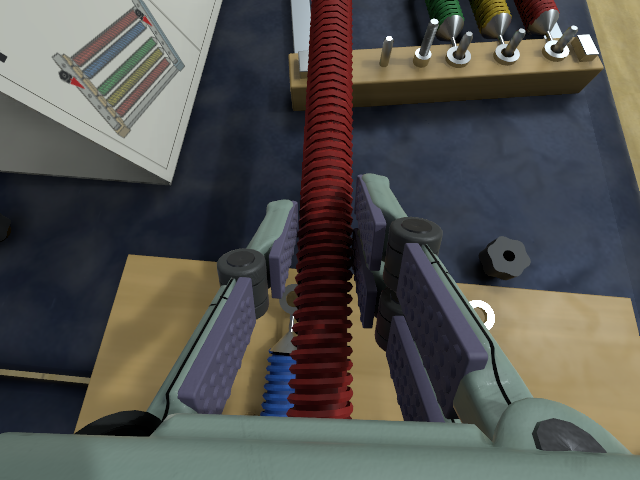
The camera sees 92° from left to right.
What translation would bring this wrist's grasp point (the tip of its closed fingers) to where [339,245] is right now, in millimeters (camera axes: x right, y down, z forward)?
(6, 3, 4)

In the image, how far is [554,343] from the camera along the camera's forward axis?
0.219 m

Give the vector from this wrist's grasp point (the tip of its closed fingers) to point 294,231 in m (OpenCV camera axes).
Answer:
(-0.013, -0.003, 0.002)

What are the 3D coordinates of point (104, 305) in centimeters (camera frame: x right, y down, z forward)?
(-16.4, 5.0, 23.6)

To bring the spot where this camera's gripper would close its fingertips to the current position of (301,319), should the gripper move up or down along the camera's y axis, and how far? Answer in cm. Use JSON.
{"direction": "down", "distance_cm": 3.4}

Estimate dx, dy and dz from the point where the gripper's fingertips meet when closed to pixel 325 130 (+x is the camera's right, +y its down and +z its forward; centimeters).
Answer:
(0.1, -5.4, 2.5)

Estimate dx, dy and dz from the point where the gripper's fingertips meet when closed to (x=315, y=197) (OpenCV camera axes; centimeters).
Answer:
(-0.4, -1.9, 1.4)

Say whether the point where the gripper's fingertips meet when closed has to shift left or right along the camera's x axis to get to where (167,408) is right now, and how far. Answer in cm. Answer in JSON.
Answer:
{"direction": "left", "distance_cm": 3.1}

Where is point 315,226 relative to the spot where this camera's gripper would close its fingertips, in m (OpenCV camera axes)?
(-0.004, -0.005, 0.006)

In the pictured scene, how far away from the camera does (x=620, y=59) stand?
1.271 metres

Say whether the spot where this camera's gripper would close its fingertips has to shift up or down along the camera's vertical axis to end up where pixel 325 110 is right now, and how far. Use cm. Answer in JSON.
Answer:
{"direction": "up", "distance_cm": 6.5}

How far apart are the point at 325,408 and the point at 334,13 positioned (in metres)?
0.205

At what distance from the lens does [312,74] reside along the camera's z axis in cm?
17.5

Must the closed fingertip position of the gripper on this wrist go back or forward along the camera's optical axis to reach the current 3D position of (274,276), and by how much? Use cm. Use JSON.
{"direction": "back", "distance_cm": 2.6}

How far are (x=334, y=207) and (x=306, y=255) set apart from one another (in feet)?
0.084

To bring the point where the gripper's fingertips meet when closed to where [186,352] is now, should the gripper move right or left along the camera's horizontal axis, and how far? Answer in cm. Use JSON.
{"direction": "left", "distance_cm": 3.3}

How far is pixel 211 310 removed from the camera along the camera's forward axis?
83 mm

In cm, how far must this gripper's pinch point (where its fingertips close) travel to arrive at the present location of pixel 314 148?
4.9

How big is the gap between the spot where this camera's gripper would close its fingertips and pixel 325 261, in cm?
1.0
